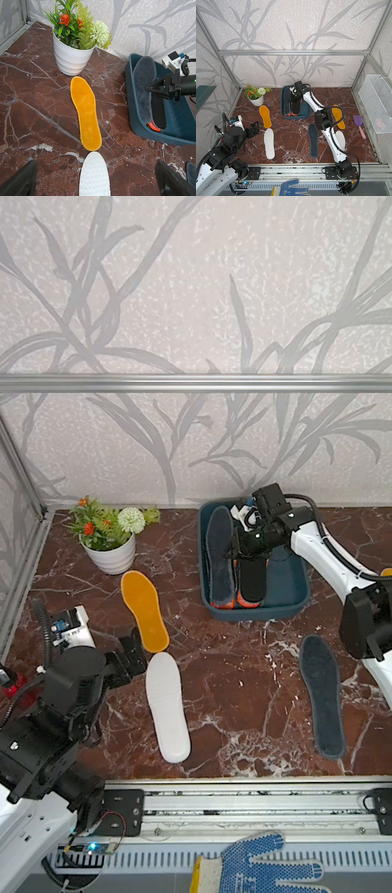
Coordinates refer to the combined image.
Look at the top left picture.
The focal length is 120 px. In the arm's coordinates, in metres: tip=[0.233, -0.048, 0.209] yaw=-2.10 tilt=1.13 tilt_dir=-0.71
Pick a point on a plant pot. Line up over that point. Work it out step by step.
Plant pot: at (74, 57)
Going straight down, the gripper lands at: (63, 182)
Error right in the image: about -0.028 m (measured parallel to the ground, though from here the point appears right of the landing spot)
Error up in the image: about 0.276 m
Image right, in the arm's axes = (cos(yaw), sin(yaw)) = (cos(-2.10), sin(-2.10)) = (-0.505, -0.863)
Image up, in the arm's axes = (-sin(yaw), cos(yaw)) = (0.863, -0.505)
Move = error right * image right + error up * image up = -0.028 * (-0.505, -0.863) + 0.276 * (0.863, -0.505) = (0.252, -0.115) m
New position = tip + move = (0.233, -0.048) + (0.252, -0.115) = (0.485, -0.163) m
Distance to move = sqrt(0.252^2 + (-0.115)^2) = 0.277 m
Lined up before the move (within 0.02 m)? 0.277 >= 0.02, so no
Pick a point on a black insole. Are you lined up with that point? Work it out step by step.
Black insole: at (159, 109)
Going straight down, the gripper lands at: (63, 182)
Error right in the image: about 0.309 m
Error up in the image: about 0.217 m
Image right, in the arm's axes = (cos(yaw), sin(yaw)) = (cos(-2.10), sin(-2.10)) = (-0.505, -0.863)
Image up, in the arm's axes = (-sin(yaw), cos(yaw)) = (0.863, -0.505)
Move = error right * image right + error up * image up = 0.309 * (-0.505, -0.863) + 0.217 * (0.863, -0.505) = (0.031, -0.376) m
New position = tip + move = (0.233, -0.048) + (0.031, -0.376) = (0.264, -0.424) m
Distance to move = sqrt(0.031^2 + (-0.376)^2) = 0.377 m
Lined up (within 0.02 m)? 0.377 >= 0.02, so no
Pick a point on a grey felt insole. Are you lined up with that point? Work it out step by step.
Grey felt insole: at (143, 84)
Going straight down, the gripper lands at: (63, 182)
Error right in the image: about 0.236 m
Error up in the image: about 0.288 m
Image right, in the arm's axes = (cos(yaw), sin(yaw)) = (cos(-2.10), sin(-2.10)) = (-0.505, -0.863)
Image up, in the arm's axes = (-sin(yaw), cos(yaw)) = (0.863, -0.505)
Move = error right * image right + error up * image up = 0.236 * (-0.505, -0.863) + 0.288 * (0.863, -0.505) = (0.129, -0.349) m
New position = tip + move = (0.233, -0.048) + (0.129, -0.349) = (0.362, -0.397) m
Distance to move = sqrt(0.129^2 + (-0.349)^2) = 0.372 m
Lined up (within 0.02 m)? 0.372 >= 0.02, so no
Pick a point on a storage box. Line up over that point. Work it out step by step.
Storage box: at (165, 136)
Going straight down, the gripper lands at: (63, 182)
Error right in the image: about 0.250 m
Error up in the image: about 0.100 m
Image right, in the arm's axes = (cos(yaw), sin(yaw)) = (cos(-2.10), sin(-2.10)) = (-0.505, -0.863)
Image up, in the arm's axes = (-sin(yaw), cos(yaw)) = (0.863, -0.505)
Move = error right * image right + error up * image up = 0.250 * (-0.505, -0.863) + 0.100 * (0.863, -0.505) = (-0.040, -0.266) m
New position = tip + move = (0.233, -0.048) + (-0.040, -0.266) = (0.193, -0.314) m
Distance to move = sqrt((-0.040)^2 + (-0.266)^2) = 0.269 m
Lined up before the move (within 0.02 m)? 0.269 >= 0.02, so no
